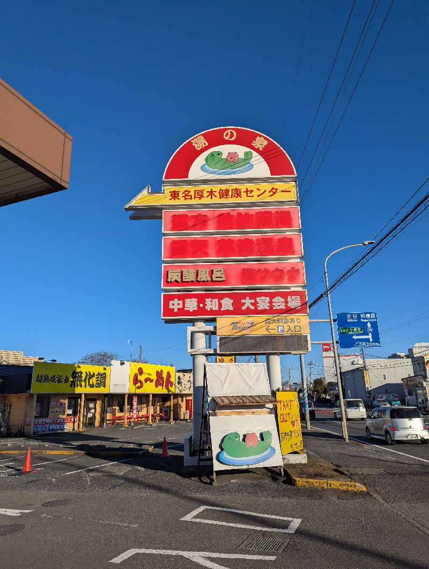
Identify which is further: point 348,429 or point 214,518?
point 348,429

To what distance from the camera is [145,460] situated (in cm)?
1483

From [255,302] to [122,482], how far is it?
24.2ft

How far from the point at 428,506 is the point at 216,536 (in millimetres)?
4496

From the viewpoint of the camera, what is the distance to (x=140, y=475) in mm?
11930

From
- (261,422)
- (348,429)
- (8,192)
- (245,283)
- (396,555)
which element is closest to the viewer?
(396,555)

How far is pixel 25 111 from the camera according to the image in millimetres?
5875

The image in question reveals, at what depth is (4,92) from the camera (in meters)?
5.56

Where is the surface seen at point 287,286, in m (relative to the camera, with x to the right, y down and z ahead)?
(2.73, 0.08, 14.89)

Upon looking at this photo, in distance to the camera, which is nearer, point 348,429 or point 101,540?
point 101,540

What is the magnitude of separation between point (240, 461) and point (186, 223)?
8751mm

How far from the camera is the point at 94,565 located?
17.2 feet

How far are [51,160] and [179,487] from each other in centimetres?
841

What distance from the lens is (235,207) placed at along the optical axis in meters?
15.7

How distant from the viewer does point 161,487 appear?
1026 cm

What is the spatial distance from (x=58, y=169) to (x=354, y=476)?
1056 cm

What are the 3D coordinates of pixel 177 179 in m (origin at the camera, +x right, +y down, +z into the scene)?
(-1.48, -4.26, 15.95)

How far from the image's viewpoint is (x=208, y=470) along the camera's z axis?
12664 mm

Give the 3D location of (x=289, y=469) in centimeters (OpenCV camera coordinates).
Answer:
(225, 552, 1180)

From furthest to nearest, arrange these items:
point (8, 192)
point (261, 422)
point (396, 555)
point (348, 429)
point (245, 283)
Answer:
point (348, 429) > point (245, 283) > point (261, 422) > point (8, 192) > point (396, 555)

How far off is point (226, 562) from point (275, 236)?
11759mm

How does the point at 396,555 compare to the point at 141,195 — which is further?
the point at 141,195

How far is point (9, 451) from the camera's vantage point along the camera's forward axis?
1833cm
